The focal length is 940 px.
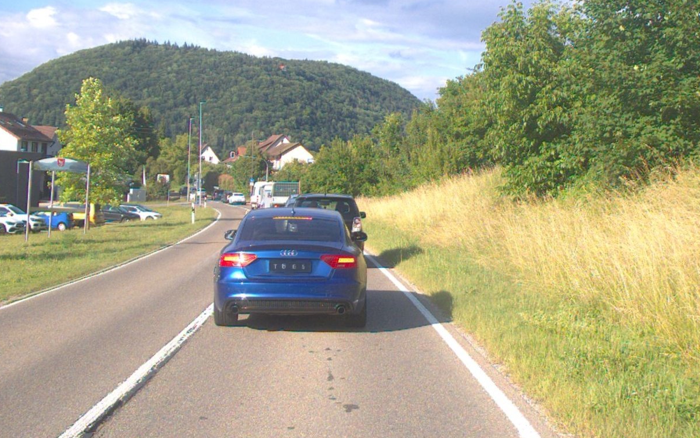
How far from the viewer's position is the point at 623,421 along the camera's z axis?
6.21 m

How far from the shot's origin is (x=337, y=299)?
33.9 feet

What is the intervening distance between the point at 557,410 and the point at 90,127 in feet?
156

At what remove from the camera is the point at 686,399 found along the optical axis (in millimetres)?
6332

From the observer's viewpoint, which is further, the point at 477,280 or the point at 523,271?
the point at 523,271

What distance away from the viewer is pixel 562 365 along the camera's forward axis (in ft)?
26.8

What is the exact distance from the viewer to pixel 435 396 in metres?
7.43

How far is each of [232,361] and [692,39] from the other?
15175 millimetres

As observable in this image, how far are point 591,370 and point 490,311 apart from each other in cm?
412

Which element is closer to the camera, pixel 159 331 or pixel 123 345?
pixel 123 345

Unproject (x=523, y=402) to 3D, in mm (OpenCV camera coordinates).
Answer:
(1351, 1359, 7273)

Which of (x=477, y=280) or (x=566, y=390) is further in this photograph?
(x=477, y=280)

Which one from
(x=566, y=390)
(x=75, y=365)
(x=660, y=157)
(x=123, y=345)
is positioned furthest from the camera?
(x=660, y=157)

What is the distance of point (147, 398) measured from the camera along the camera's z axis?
23.7 feet

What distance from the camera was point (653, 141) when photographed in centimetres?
2024

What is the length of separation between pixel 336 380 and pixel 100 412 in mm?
2061

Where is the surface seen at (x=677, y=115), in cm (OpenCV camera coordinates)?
(745, -223, 2097)

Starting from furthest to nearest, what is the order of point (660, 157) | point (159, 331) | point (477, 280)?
point (660, 157), point (477, 280), point (159, 331)

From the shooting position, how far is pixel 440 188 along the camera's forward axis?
41.9 m

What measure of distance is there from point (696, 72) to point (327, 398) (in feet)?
55.8

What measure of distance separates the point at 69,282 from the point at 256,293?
8329mm

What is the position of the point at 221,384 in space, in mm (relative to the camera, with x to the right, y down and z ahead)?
(-1063, 1311, 7868)

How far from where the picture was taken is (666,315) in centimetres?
962
